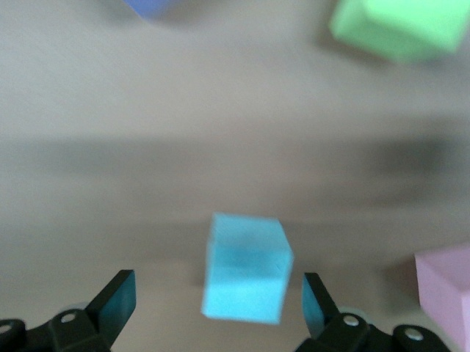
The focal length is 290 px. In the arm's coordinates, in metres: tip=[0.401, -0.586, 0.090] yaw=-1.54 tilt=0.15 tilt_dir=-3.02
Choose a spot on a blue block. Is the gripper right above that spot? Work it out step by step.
Blue block: pixel (246, 268)
Where the gripper would land: (221, 253)
Error right in the picture ≈ 0.017 m
Error up in the picture ≈ -0.013 m
Picture right, in the arm's axes = (cos(yaw), sin(yaw)) = (cos(-1.54), sin(-1.54)) = (0.031, -1.000)
Picture up, in the arm's axes = (-sin(yaw), cos(yaw)) = (1.000, 0.031)
Move = error right * picture right + error up * picture up = 0.017 * (0.031, -1.000) + (-0.013) * (1.000, 0.031) = (-0.012, -0.017) m
Goal = tip + move = (0.401, -0.586) + (-0.012, -0.017) = (0.389, -0.603) m
Distance to move = sqrt((-0.012)^2 + (-0.017)^2) = 0.021 m
Lined up (within 0.02 m)? 0.021 >= 0.02, so no
